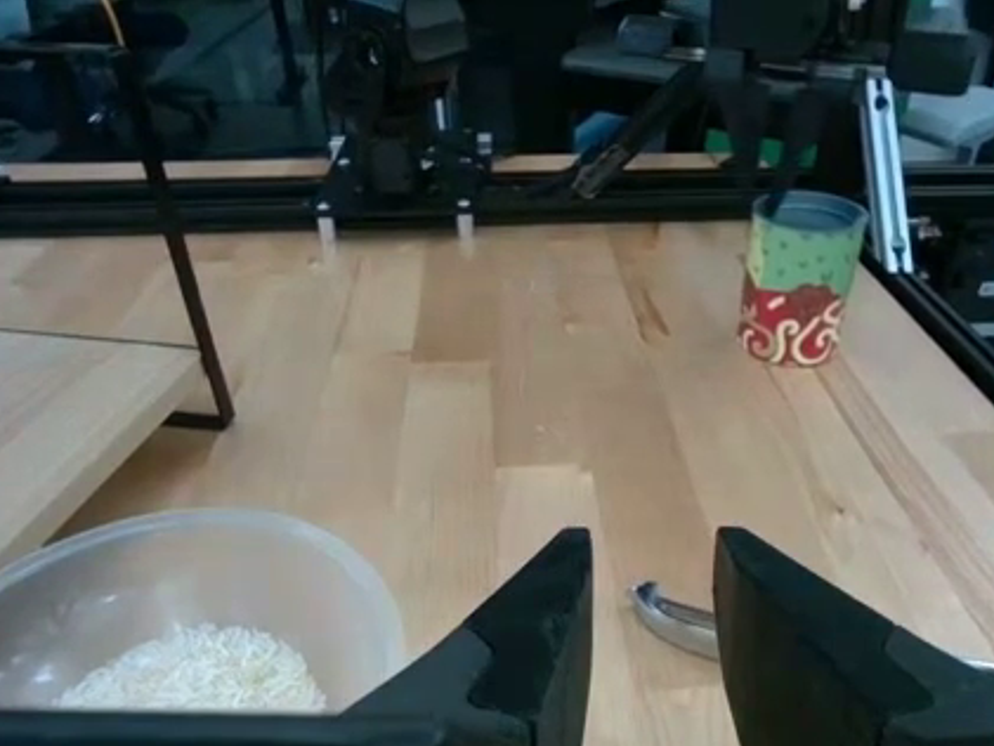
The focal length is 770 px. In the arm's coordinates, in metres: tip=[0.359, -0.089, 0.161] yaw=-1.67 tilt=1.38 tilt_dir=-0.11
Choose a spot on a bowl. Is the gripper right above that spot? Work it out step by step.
Bowl: pixel (227, 567)
Where the gripper would land: below the image
Gap right in the image ~ -0.132 m
Gap up in the image ~ 0.123 m
Image right, in the arm's axes = (cos(yaw), sin(yaw)) = (cos(-1.67), sin(-1.67)) = (-0.099, -0.995)
Image up, in the arm's axes = (-sin(yaw), cos(yaw)) = (0.995, -0.099)
Move = gap right * image right + gap up * image up = -0.132 * (-0.099, -0.995) + 0.123 * (0.995, -0.099) = (0.135, 0.119) m
New position = tip + move = (0.359, -0.089) + (0.135, 0.119) = (0.494, 0.030) m
Length of the move = sqrt(0.135**2 + 0.119**2) = 0.180 m
Lined up (within 0.02 m)? 0.180 >= 0.02, so no
